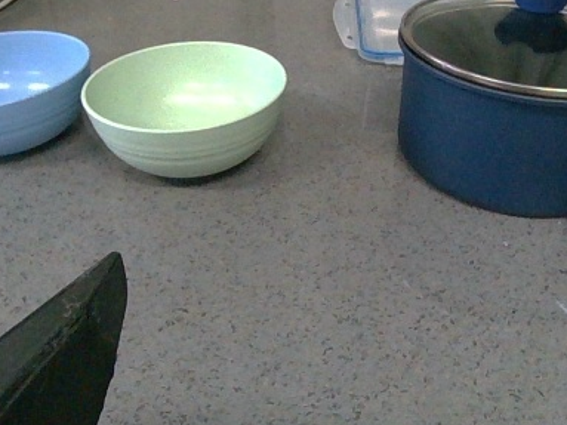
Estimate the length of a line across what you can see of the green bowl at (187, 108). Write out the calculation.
True span ≈ 12.1 cm
Edges: (86, 109), (279, 109)
Span in pixels = 279 - 86 = 193 px
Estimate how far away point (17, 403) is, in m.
0.068
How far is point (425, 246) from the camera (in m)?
0.331
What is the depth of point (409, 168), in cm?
39.9
